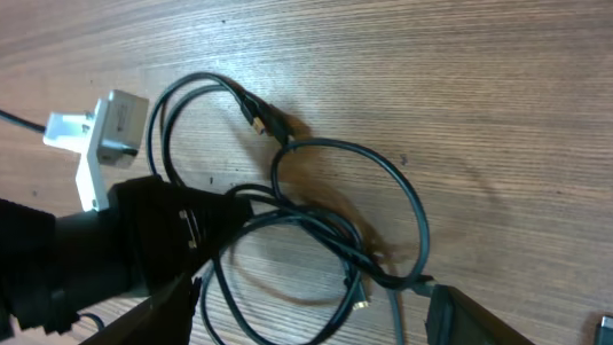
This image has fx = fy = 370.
### Estimate how far the plug located at (611, 335) sits to the left or right of the gripper tips. (in millimeters) Roughly is fine. Tell me briefly.
From here, 194 mm to the right.

### In the approach direction, what's the distance between the fingertips and the plug located at (611, 335) (millimeters)? Roughly is fine. Tell me briefly.
The plug located at (611, 335) is 104 mm ahead.

